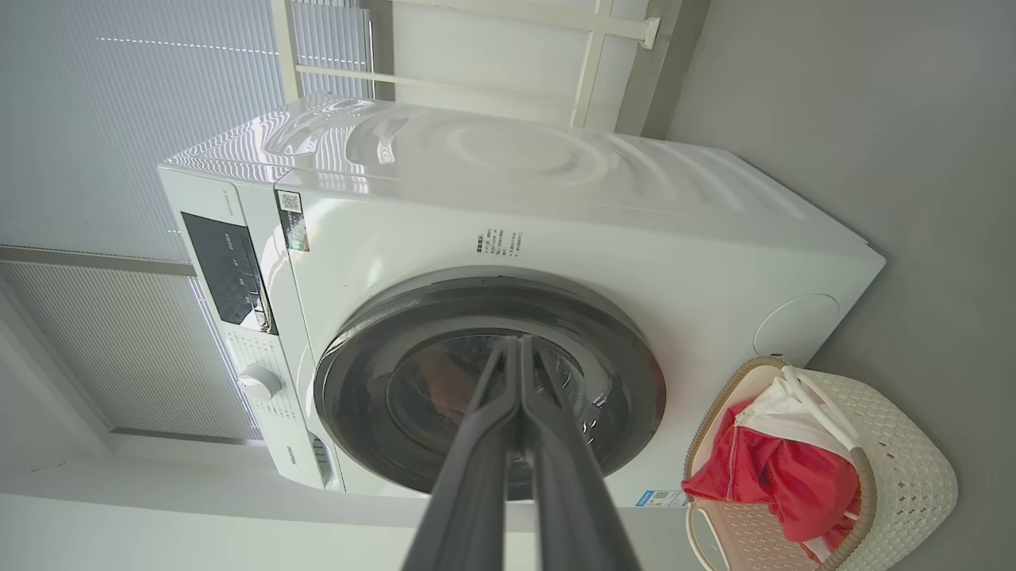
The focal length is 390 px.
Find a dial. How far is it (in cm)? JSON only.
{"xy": [257, 381], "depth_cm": 51.5}
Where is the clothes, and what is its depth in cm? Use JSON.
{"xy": [775, 473], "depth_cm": 43.7}
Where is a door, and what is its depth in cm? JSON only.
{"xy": [489, 300], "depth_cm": 39.5}
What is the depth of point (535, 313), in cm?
41.3
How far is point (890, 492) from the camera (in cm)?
30.7
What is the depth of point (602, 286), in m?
0.441
